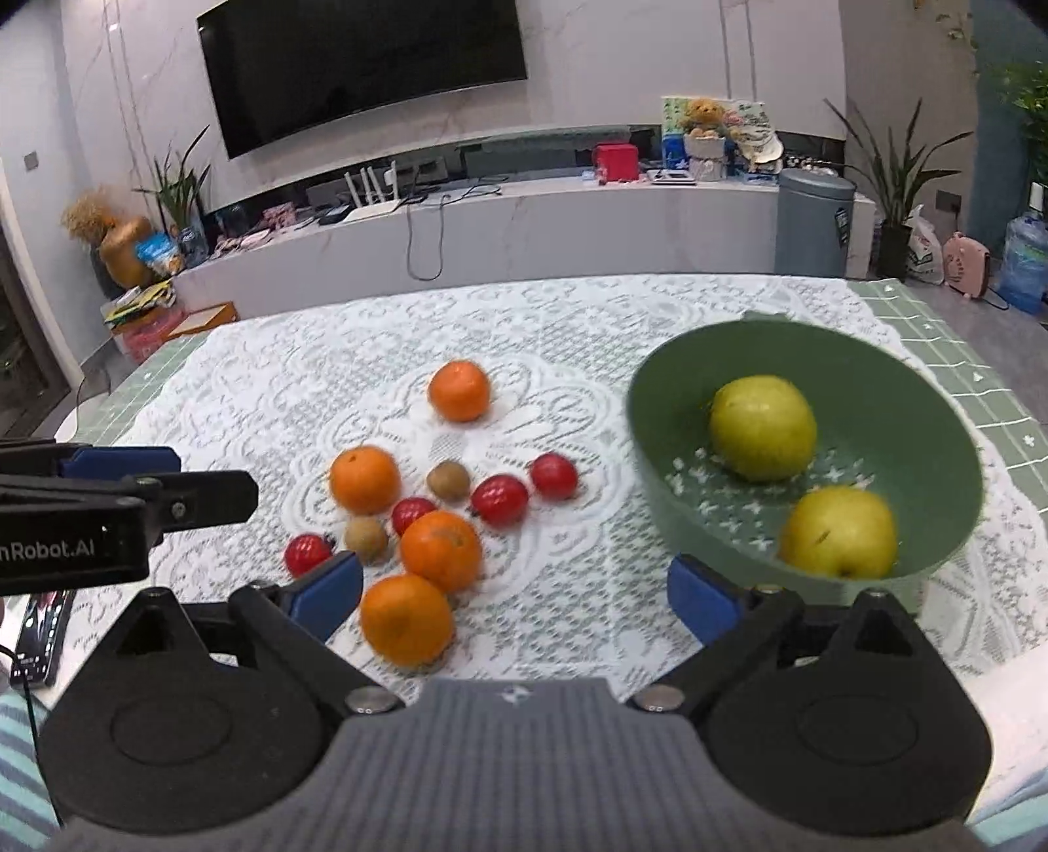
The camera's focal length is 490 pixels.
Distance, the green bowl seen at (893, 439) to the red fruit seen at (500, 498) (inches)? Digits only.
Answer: 9.8
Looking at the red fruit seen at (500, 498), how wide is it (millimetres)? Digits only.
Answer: 31
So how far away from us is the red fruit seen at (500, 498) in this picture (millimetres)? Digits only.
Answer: 280
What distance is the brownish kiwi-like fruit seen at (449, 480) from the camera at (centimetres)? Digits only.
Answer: 30.1
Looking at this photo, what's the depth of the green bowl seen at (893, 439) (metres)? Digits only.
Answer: 0.239
